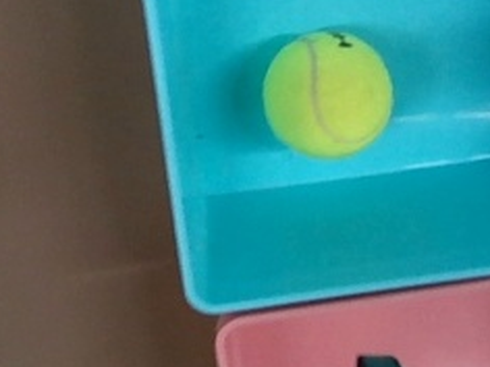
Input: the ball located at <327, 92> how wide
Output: 6.4 centimeters, roughly.
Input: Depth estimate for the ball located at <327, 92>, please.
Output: About 39.3 centimeters from the camera.
